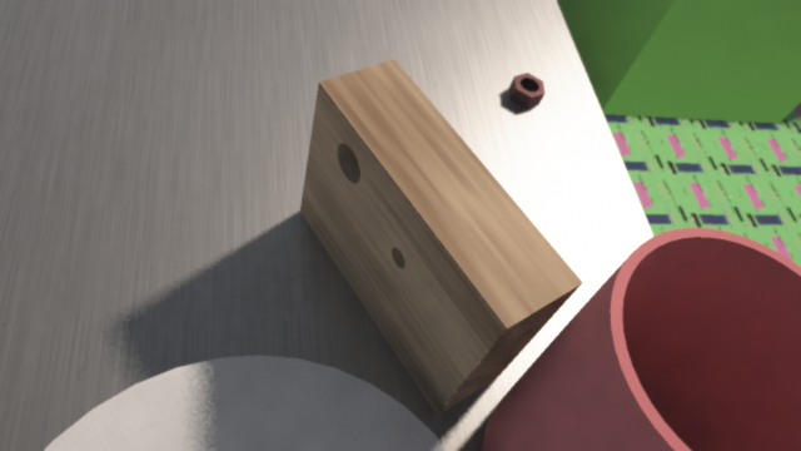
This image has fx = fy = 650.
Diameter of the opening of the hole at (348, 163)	17 mm
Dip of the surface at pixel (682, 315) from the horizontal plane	89 deg
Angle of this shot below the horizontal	54 deg
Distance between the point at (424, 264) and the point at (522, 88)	200 mm
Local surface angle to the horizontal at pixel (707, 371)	89 deg
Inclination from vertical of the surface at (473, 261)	90 deg
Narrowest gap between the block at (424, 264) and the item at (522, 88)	124 mm
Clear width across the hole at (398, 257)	9 mm
